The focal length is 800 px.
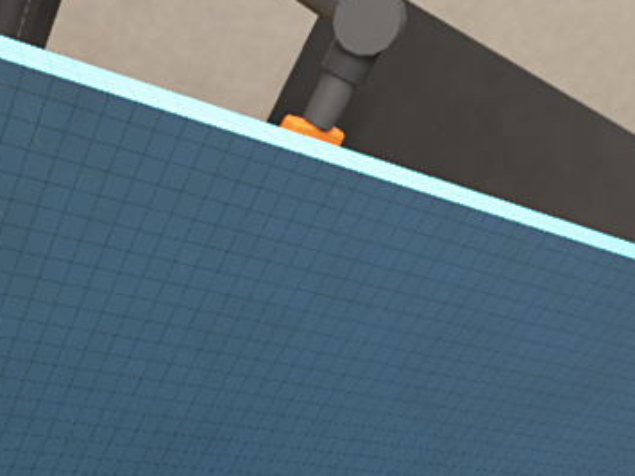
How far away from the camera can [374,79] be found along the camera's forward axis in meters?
1.400

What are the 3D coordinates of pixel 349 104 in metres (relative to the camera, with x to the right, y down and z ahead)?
(0.052, -0.232, 1.443)

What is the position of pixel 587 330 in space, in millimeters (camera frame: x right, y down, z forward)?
(121, 43, 389)

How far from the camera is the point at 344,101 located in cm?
100.7

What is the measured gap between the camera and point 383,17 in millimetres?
943

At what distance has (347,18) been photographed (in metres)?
0.950

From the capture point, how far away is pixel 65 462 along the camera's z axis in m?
0.304

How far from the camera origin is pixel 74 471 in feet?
1.012

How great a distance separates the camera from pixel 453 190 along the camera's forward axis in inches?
12.85

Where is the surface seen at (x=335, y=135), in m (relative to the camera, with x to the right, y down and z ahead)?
(0.020, -0.130, 1.045)

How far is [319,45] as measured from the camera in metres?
1.568

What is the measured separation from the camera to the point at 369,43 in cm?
95.4
